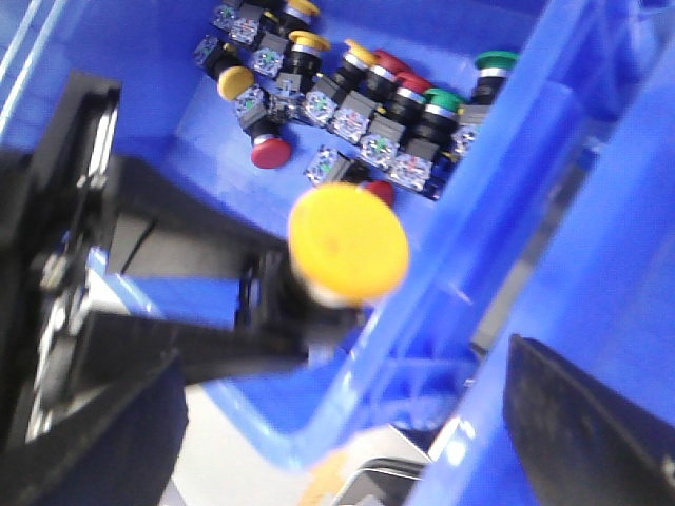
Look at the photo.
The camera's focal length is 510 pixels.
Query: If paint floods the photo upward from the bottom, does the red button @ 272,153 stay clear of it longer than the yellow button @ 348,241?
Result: yes
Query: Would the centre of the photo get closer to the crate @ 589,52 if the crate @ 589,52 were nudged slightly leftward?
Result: yes
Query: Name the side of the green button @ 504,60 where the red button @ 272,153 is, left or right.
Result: left
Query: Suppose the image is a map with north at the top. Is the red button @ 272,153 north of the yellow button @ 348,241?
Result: yes
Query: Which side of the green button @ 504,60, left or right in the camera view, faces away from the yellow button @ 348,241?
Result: right
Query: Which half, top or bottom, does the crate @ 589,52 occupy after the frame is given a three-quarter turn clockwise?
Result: top
